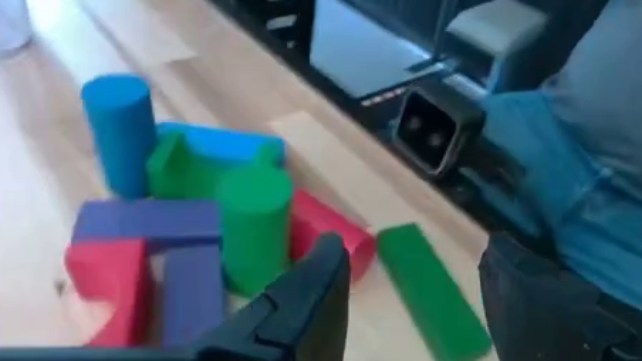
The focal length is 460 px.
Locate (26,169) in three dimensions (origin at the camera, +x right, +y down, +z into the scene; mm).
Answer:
(-158, -6, 266)

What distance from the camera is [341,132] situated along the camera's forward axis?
31.9cm

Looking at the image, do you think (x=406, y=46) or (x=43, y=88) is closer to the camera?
(x=43, y=88)

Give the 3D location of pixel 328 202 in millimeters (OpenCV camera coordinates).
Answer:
(5, 13, 269)

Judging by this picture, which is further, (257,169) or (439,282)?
(439,282)

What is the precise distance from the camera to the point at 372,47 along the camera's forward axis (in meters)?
2.202

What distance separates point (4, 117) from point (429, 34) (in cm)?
210.8

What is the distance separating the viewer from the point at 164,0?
43.9 cm

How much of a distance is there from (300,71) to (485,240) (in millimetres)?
201

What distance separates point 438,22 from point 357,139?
1.992 metres

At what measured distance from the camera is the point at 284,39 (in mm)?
693

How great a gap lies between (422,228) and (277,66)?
0.190 metres

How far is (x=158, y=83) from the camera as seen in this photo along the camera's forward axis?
0.341 meters

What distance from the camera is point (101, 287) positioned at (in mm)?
201

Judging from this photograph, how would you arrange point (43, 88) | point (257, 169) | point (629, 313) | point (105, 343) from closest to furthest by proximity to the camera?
point (629, 313) < point (105, 343) < point (257, 169) < point (43, 88)

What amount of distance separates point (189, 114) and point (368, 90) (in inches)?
64.71

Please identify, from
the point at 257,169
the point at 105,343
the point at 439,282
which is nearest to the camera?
the point at 105,343

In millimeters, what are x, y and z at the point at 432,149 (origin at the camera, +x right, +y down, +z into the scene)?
(68, -18, 272)

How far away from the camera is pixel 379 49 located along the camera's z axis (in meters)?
2.197

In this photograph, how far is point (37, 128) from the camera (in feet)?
0.961

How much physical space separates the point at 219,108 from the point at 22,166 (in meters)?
0.117

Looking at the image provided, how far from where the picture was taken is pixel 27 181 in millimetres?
260

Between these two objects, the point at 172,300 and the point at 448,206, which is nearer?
the point at 172,300
